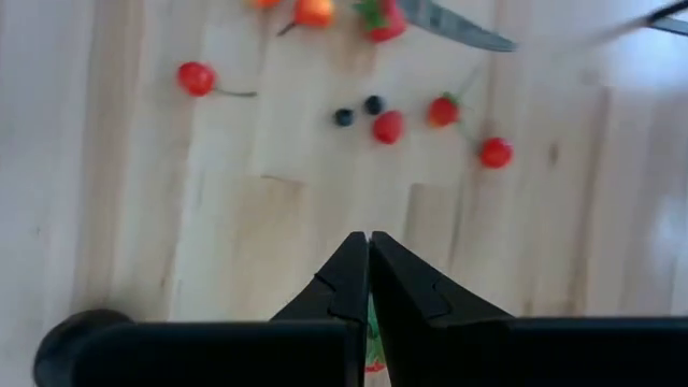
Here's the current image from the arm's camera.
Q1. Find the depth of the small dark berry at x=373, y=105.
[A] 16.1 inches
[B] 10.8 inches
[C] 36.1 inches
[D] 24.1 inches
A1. [B] 10.8 inches

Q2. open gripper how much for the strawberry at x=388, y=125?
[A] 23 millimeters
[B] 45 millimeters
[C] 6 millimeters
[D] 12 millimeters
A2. [A] 23 millimeters

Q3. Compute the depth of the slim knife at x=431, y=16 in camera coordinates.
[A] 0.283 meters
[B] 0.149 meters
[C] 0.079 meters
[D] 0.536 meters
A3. [A] 0.283 meters

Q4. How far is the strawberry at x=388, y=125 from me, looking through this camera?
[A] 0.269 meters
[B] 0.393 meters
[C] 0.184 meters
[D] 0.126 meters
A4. [A] 0.269 meters

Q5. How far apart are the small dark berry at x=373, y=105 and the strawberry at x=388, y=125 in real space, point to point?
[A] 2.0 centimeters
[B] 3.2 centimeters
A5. [A] 2.0 centimeters

